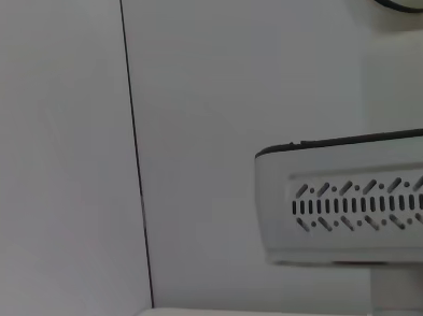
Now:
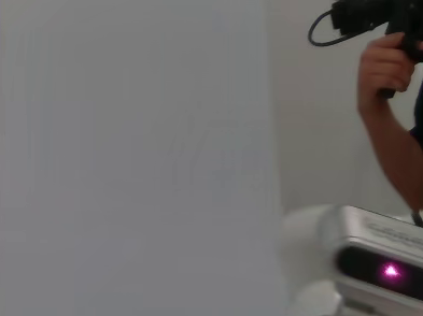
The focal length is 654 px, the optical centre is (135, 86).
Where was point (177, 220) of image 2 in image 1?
[316, 50]
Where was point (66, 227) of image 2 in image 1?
[202, 65]
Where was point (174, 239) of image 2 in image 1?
[315, 69]
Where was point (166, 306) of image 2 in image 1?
[309, 134]
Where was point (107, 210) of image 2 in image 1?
[242, 45]
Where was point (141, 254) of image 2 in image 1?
[281, 86]
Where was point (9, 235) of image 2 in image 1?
[147, 77]
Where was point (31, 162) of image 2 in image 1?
[162, 5]
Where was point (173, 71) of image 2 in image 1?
out of view
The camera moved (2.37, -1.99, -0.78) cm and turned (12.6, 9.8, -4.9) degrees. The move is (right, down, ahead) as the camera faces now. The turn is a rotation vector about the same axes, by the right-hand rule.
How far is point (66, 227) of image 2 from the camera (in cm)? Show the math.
Same point in image 1: (202, 65)
Lens distortion: small
With the camera's turn undone = (202, 65) rotated by (-12.6, -9.8, 4.9) degrees = (85, 211)
Parallax in x = 85 - 66 = 19 px
Pixels from centre = 85 - 135 = -50 px
Depth = (focal length * move right - pixels from centre * move ahead) / parallax = (654 * 2.37 - (-50) * (-0.78)) / 19 = (1549.98 - 39) / 19 = 1510.98 / 19 = 79.5 cm
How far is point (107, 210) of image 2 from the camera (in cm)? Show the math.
Same point in image 1: (242, 45)
Lens distortion: small
With the camera's turn undone = (242, 45) rotated by (-12.6, -9.8, 4.9) degrees = (126, 194)
Parallax in x = 126 - 107 = 19 px
Pixels from centre = 126 - 135 = -9 px
Depth = (focal length * move right - pixels from centre * move ahead) / parallax = (654 * 2.37 - (-9) * (-0.78)) / 19 = (1549.98 - 7.02) / 19 = 1542.96 / 19 = 81.2 cm
